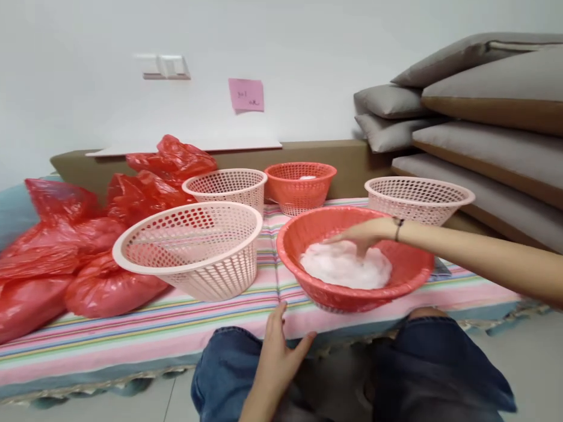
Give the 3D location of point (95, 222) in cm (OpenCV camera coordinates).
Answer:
(-65.4, 5.6, 73.5)

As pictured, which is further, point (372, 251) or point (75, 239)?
point (75, 239)

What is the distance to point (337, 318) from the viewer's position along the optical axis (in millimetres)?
468

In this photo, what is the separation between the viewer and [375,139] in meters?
0.801

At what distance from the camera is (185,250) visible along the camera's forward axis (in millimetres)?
609

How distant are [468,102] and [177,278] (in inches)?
39.65

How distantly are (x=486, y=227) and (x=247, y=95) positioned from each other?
1.137m

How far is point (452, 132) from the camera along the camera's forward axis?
558 mm

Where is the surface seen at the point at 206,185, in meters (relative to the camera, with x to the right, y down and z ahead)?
(-0.295, -0.134, 0.797)

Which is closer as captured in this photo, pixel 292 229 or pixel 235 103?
pixel 292 229

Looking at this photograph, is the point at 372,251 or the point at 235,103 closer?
the point at 372,251

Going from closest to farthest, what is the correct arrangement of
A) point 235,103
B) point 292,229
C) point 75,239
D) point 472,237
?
point 472,237, point 292,229, point 75,239, point 235,103

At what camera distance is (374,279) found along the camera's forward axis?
1.343 ft

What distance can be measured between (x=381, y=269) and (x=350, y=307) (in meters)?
0.136

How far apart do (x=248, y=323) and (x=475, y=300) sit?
613 millimetres

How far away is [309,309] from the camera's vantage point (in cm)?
48.8

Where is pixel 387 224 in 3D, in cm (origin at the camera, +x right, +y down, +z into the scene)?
(16.0, 2.7, 27.7)

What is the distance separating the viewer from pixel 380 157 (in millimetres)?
985

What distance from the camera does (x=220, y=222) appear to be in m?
0.597

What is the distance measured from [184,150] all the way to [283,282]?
0.705m

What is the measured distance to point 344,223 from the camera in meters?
0.515

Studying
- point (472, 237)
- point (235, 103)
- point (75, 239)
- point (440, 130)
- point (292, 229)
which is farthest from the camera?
point (235, 103)

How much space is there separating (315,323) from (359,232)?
35.8 centimetres
